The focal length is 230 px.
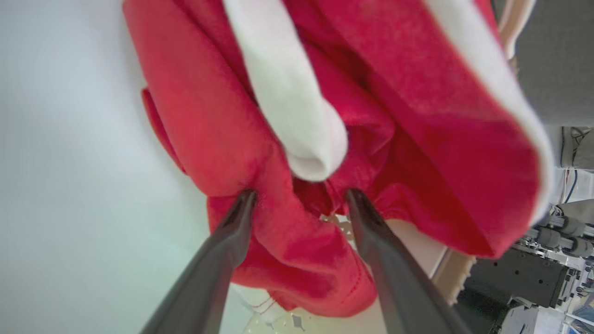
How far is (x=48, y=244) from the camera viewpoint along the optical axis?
11.8 centimetres

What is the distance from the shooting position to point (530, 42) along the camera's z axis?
165 millimetres

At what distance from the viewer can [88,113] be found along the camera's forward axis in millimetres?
114

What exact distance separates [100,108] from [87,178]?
40 mm

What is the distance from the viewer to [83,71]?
108 millimetres

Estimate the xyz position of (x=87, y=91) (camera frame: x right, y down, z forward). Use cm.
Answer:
(-10.5, -3.8, 11.1)

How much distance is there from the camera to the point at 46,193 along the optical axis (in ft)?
0.371

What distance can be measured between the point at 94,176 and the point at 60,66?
0.057 meters

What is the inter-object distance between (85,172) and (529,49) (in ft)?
1.035

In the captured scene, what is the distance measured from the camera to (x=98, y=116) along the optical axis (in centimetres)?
11.6

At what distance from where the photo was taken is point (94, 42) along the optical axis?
0.106m

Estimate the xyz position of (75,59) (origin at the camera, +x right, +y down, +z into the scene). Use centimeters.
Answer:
(-10.6, -5.2, 10.5)

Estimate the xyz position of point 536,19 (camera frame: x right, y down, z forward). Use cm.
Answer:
(17.1, -10.6, 15.2)

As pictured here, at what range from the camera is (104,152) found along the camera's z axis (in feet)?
0.401

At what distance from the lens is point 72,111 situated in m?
0.110
